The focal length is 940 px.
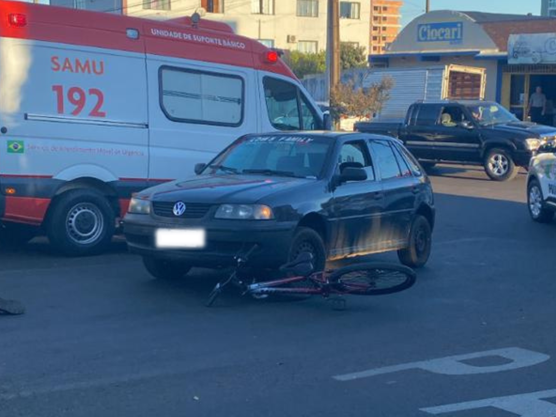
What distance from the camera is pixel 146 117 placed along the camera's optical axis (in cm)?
1132

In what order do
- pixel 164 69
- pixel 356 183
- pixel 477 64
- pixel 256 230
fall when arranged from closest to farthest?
1. pixel 256 230
2. pixel 356 183
3. pixel 164 69
4. pixel 477 64

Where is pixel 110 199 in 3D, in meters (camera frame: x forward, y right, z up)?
(11.18, -1.99, 0.10)

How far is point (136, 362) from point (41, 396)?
3.12 feet

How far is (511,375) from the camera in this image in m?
6.29

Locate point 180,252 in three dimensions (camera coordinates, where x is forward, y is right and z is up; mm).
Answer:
(8294, -857, -390)

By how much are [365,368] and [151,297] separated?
9.16 feet

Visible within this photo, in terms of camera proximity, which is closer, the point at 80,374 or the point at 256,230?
the point at 80,374

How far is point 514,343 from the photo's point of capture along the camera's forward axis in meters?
7.24

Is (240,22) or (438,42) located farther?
(240,22)

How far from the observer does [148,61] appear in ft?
37.3

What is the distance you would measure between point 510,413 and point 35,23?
7.05 metres

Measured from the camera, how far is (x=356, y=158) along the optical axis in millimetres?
9956

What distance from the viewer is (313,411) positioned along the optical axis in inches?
213

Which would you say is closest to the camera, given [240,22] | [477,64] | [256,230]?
[256,230]

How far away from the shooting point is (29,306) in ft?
26.3

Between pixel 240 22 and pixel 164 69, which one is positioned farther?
pixel 240 22

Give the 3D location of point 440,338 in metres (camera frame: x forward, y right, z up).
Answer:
(7.35, 1.27, -1.02)

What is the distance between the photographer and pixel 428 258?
445 inches

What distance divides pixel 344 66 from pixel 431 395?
2433 inches

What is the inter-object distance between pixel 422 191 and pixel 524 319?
116 inches

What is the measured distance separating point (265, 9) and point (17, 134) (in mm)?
55454

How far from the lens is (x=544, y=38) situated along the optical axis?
32.0 metres
